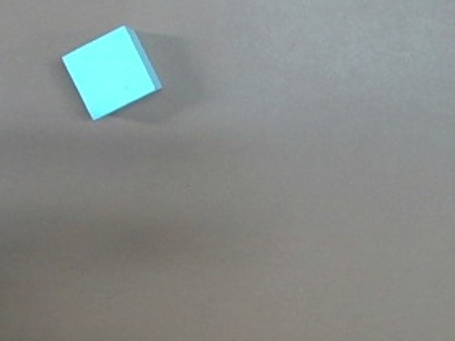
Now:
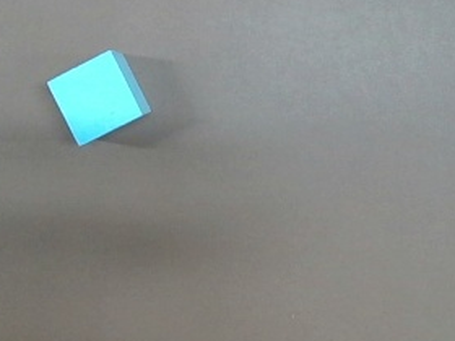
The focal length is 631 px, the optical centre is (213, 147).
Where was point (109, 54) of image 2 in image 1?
[123, 30]
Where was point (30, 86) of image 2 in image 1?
[43, 62]
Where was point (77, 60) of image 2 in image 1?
[89, 37]
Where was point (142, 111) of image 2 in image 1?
[154, 86]
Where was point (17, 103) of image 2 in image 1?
[29, 79]
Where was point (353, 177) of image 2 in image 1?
[360, 153]
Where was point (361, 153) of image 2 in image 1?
[368, 129]
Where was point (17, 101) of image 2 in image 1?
[29, 77]
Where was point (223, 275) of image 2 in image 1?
[232, 249]
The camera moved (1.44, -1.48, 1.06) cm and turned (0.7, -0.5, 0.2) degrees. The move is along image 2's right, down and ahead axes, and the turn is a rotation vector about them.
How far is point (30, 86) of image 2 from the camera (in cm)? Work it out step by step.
Match in image 1: (43, 62)
Lens distortion: small
Corrected for the turn = (43, 62) rotated by (-0.7, 0.5, -0.2) degrees = (49, 71)
Parallax in x = 49 - 30 = 19 px
Pixels from centre = 49 - 213 = -164 px
Depth = (focal length * move right - pixels from centre * move ahead) / parallax = (631 * 1.44 - (-164) * 1.06) / 19 = (908.64 - (-173.84)) / 19 = 1082.48 / 19 = 57.0 cm
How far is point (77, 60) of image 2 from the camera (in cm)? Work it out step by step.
Match in image 1: (89, 37)
Lens distortion: small
Corrected for the turn = (89, 37) rotated by (-0.7, 0.5, -0.2) degrees = (95, 46)
Parallax in x = 95 - 77 = 18 px
Pixels from centre = 95 - 213 = -118 px
Depth = (focal length * move right - pixels from centre * move ahead) / parallax = (631 * 1.44 - (-118) * 1.06) / 18 = (908.64 - (-125.08)) / 18 = 1033.72 / 18 = 57.4 cm
